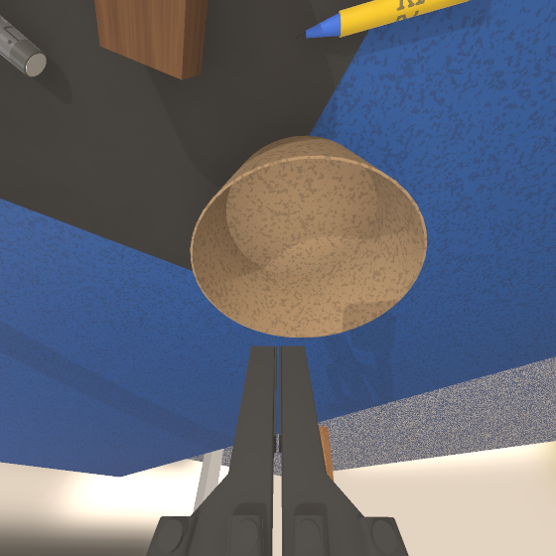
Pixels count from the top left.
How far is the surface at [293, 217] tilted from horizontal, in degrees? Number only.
0
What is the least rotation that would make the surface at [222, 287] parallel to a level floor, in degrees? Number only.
83
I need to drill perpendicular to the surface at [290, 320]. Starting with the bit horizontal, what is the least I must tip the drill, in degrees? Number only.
7
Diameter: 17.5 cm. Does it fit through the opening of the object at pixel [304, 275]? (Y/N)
N
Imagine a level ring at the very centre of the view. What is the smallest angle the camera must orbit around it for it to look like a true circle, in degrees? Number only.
43
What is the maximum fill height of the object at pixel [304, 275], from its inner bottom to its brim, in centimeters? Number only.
5.9
